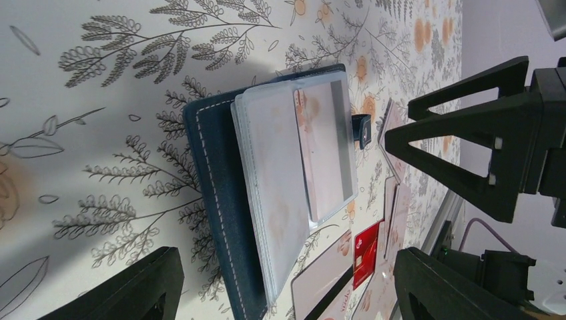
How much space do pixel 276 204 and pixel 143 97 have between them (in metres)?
0.069

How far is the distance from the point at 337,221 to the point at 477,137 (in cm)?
12.5

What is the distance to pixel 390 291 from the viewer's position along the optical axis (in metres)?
0.355

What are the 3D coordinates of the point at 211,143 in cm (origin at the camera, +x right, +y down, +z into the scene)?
(-2.5, -0.5, 10.0)

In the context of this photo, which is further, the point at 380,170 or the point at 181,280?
the point at 380,170

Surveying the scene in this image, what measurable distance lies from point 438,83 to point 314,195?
0.396 metres

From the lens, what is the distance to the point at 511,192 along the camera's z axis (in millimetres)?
145

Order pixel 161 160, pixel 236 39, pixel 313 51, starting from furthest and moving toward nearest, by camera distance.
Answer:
1. pixel 313 51
2. pixel 236 39
3. pixel 161 160

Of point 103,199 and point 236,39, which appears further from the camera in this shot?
point 236,39

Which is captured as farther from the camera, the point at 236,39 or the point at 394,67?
the point at 394,67

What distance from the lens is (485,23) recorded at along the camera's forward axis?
0.585 meters

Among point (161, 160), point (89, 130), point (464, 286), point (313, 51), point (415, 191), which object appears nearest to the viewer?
point (464, 286)

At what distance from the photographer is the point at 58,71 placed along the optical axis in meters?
0.089

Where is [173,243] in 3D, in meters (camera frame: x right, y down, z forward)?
(-0.048, 0.036, 0.124)

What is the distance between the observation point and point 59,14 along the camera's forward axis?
0.287 feet

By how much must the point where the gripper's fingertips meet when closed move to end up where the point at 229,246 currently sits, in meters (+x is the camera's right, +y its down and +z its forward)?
(-0.023, -0.002, 0.014)

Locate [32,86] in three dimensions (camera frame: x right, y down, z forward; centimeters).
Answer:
(-7.4, -2.1, 8.4)

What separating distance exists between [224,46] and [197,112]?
56 mm

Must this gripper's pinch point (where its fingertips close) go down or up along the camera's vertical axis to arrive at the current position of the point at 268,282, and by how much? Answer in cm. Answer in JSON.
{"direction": "down", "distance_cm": 1.9}

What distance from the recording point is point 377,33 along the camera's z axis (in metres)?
0.266

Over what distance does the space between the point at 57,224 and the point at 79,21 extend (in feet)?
0.215

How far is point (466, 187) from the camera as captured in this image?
6.39 inches

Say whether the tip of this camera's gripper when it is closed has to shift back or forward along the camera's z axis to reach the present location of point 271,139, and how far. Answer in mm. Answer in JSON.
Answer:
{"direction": "forward", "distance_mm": 26}

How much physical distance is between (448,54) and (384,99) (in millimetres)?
299

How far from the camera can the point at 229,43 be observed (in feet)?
0.453

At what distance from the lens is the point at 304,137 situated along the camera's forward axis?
160mm

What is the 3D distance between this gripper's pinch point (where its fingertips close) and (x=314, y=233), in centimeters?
11.9
